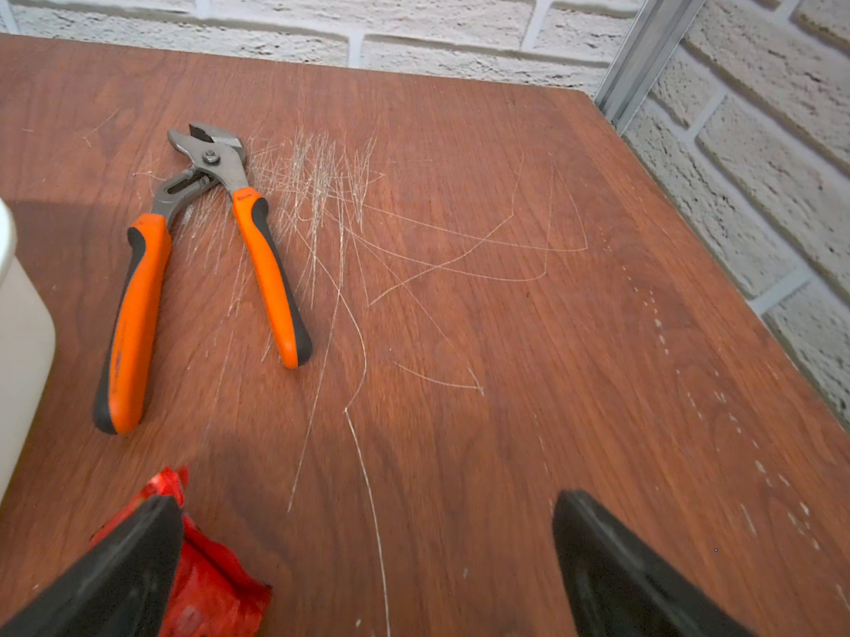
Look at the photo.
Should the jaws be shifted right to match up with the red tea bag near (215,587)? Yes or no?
No.
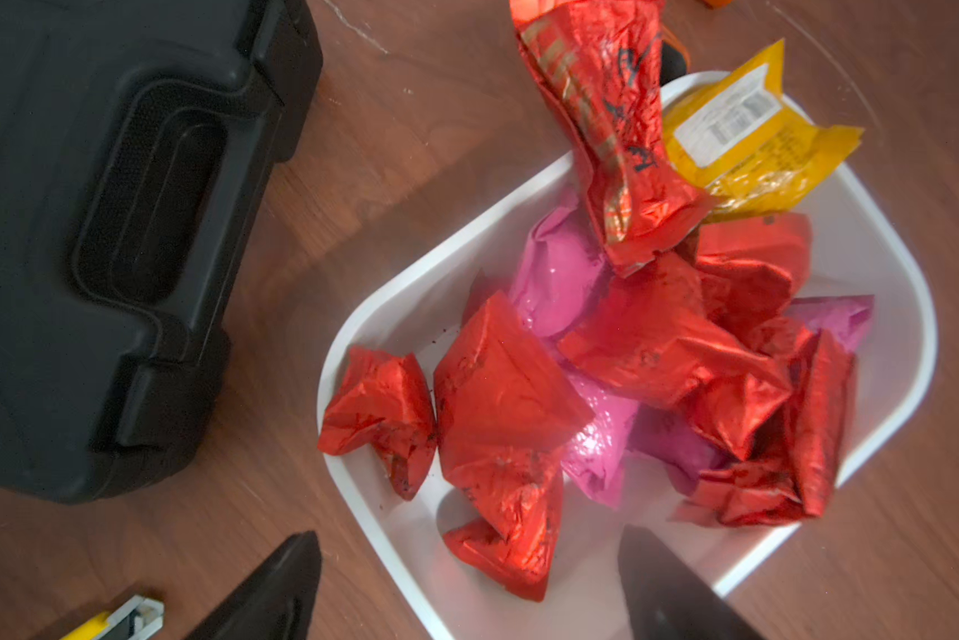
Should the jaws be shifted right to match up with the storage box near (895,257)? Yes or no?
Yes.
